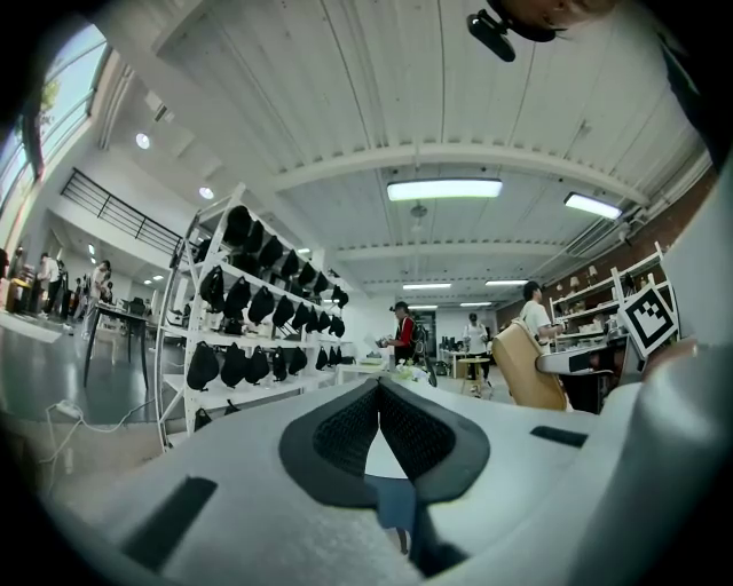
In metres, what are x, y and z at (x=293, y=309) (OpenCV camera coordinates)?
(-0.617, 0.131, 1.335)

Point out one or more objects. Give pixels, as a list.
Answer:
- container [527, 366]

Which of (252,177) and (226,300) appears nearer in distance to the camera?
(226,300)

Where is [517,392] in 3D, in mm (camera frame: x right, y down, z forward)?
(217, 146, 189)

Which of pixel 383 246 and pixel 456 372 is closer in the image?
pixel 383 246

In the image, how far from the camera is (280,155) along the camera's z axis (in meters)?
1.457

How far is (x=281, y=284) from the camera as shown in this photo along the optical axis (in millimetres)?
1468

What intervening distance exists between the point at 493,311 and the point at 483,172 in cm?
536.3

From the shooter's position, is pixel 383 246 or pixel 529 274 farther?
pixel 529 274

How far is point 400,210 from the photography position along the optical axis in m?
2.318

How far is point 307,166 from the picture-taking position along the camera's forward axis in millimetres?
1613

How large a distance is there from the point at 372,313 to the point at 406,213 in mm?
3667

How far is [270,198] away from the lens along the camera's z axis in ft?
5.820

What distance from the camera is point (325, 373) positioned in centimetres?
206.1

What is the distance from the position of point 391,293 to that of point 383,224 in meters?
3.152

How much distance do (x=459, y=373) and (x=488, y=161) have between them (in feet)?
15.912

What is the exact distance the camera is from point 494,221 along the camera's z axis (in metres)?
2.307

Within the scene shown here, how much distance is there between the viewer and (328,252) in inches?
122.91
